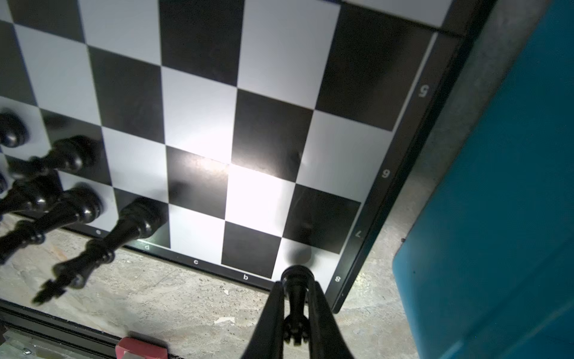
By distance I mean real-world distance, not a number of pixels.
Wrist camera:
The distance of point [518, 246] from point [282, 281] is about 0.088 metres.
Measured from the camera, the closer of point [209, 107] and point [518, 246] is point [518, 246].
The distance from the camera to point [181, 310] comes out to 0.177 metres.
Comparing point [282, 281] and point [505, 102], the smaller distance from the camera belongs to point [505, 102].
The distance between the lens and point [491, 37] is 0.076 metres.
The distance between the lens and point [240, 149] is 0.090 metres.
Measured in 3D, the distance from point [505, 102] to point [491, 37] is 0.024 metres.
